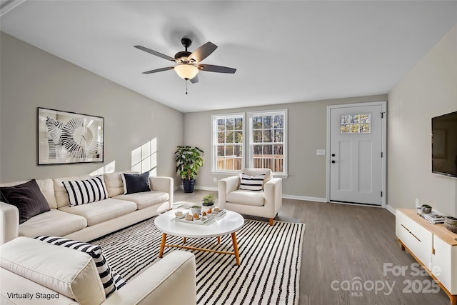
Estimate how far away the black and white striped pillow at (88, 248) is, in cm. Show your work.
Opposite edges: (38, 236), (110, 294)
Actual size ≈ 38.9 cm
Size in pixels = √((110 − 38)² + (294 − 236)²) = 92 px
Focal length ≈ 220 px
Distance from the camera = focal length × actual size / size in pixels = 220 × 38.9 / 92 = 93.0 cm
